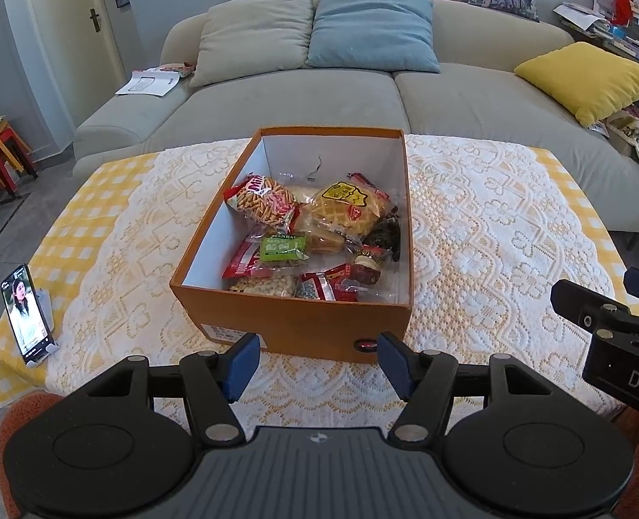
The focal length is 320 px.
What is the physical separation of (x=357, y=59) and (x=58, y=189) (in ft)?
6.064

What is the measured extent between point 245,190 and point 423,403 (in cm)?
34.3

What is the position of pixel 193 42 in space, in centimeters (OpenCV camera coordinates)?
(-53.4, -92.4, 106.3)

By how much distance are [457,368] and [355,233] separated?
0.985 ft

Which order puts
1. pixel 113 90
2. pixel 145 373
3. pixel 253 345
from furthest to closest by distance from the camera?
pixel 113 90 > pixel 253 345 > pixel 145 373

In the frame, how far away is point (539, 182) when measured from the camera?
50.6cm

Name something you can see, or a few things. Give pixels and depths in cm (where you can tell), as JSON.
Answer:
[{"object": "green packet", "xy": [281, 246], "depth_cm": 34.7}, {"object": "stand", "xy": [47, 311], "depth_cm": 38.3}, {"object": "orange cardboard box", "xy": [298, 324], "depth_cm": 27.4}, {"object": "lace-covered table", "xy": [488, 242]}, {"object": "yellow waffle pack", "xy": [350, 207], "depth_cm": 38.4}]

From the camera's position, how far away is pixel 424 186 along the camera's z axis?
1.661 ft

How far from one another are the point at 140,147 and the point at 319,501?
0.934 metres

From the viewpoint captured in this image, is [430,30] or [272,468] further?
[430,30]

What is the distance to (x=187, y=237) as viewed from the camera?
1.547 ft

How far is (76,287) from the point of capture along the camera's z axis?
0.422 meters

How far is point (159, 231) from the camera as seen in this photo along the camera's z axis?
48.6cm

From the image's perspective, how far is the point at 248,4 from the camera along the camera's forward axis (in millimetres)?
908

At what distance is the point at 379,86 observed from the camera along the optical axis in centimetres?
81.6

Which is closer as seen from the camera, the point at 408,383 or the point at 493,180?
the point at 408,383

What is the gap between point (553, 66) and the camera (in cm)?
74.0

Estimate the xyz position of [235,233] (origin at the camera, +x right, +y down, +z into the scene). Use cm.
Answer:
(-10.6, -3.4, 39.9)
